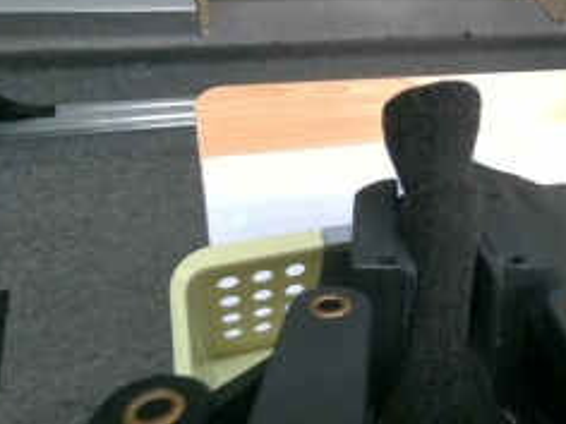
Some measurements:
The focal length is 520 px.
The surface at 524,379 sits 3.0in from the camera.
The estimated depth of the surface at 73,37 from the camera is 54.6in.
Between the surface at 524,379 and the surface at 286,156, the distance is 12.0in.
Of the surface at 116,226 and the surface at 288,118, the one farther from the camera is the surface at 116,226.
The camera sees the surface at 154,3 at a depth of 53.5in.
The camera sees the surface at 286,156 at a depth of 14.7in.
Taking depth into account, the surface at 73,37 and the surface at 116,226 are 23.3in apart.
